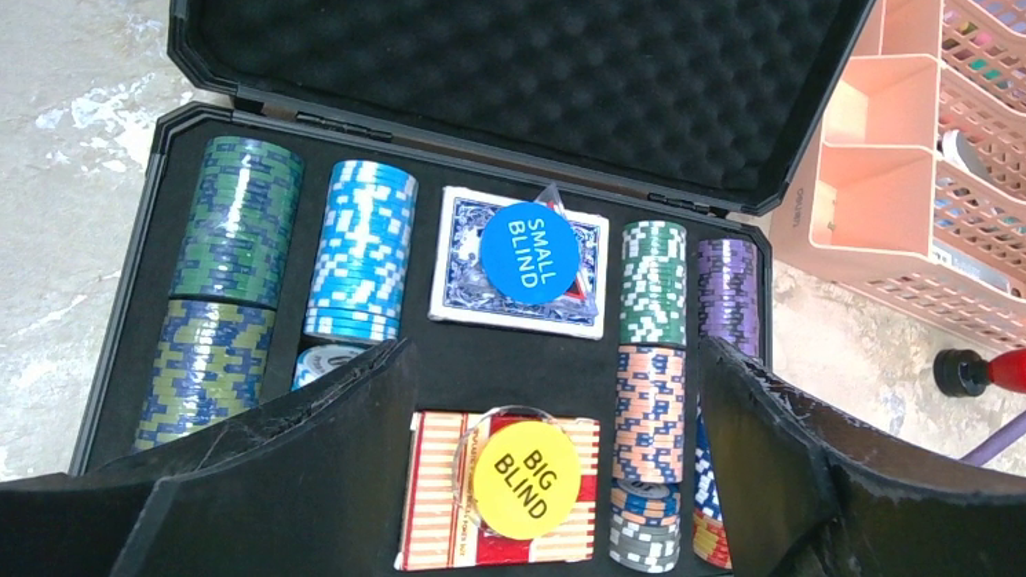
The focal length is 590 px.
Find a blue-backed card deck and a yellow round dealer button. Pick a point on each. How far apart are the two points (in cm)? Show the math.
Blue-backed card deck: at (467, 300), depth ≈ 28.0 cm
Yellow round dealer button: at (528, 477), depth ≈ 25.9 cm
Gap in the image plane ≈ 8.2 cm
Depth gap = 28.0 - 25.9 = 2.1 cm
Distance = √(gap in the image plane² + depth gap²) = √(8.2² + 2.1²) = 8.5 cm
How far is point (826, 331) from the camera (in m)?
0.46
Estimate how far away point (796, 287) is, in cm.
45.3
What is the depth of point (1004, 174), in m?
0.54
